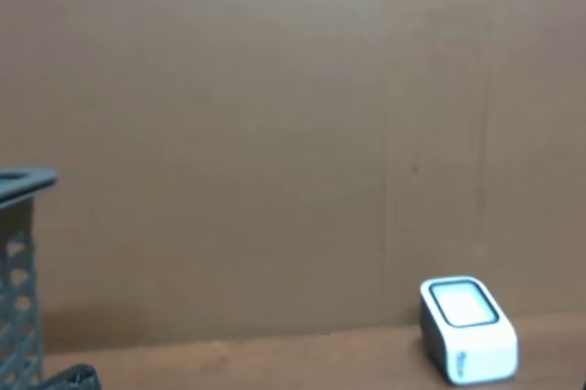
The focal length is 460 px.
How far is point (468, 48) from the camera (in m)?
0.60
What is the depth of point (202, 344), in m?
0.65
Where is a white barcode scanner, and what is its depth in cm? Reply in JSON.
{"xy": [468, 334], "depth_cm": 52.9}
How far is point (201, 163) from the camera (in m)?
0.60
